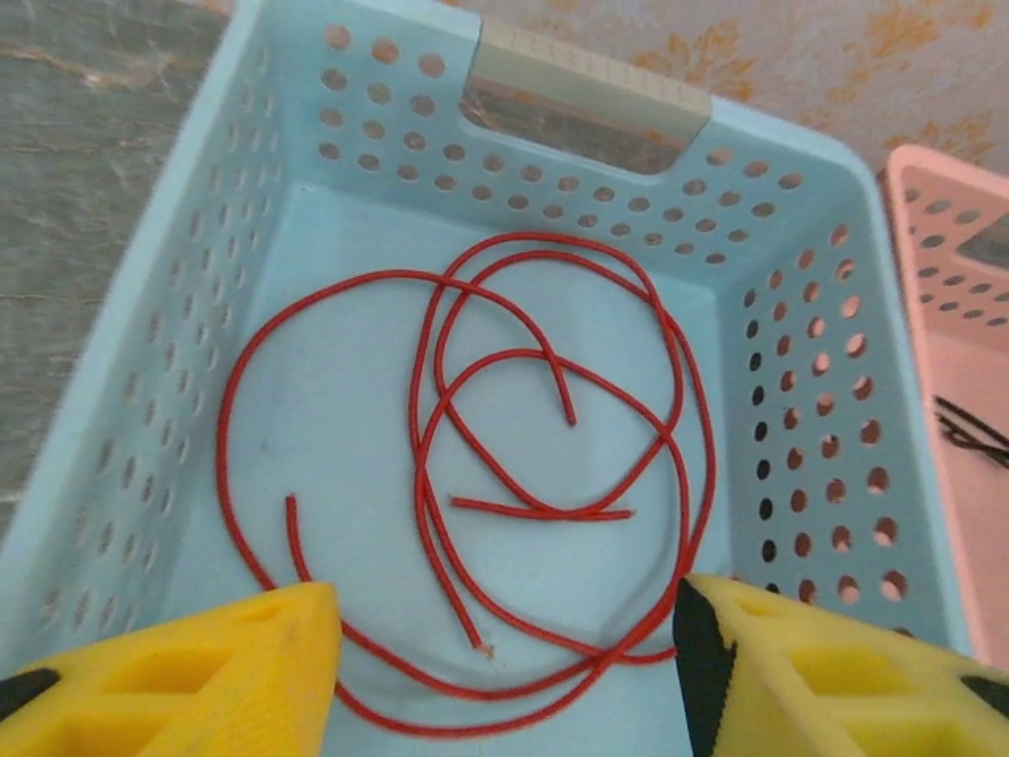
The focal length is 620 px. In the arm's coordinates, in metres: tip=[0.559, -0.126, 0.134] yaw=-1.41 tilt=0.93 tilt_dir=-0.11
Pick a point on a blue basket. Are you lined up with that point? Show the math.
Blue basket: at (205, 316)
Where the gripper would land if lowered vertically: (390, 638)
Gap right in the image ≈ -0.063 m
Gap up in the image ≈ 0.081 m
Image right, in the arm's axes = (cos(yaw), sin(yaw)) = (cos(-1.41), sin(-1.41)) = (0.160, -0.987)
Image up, in the arm's axes = (-sin(yaw), cos(yaw)) = (0.987, 0.160)
Move = gap right × image right + gap up × image up = -0.063 × (0.160, -0.987) + 0.081 × (0.987, 0.160) = (0.070, 0.075) m
New position = tip + move = (0.559, -0.126) + (0.070, 0.075) = (0.629, -0.051) m
Length of the move = √(0.070² + 0.075²) = 0.103 m
Lined up (within 0.02 m)? 0.103 ≥ 0.02, so no
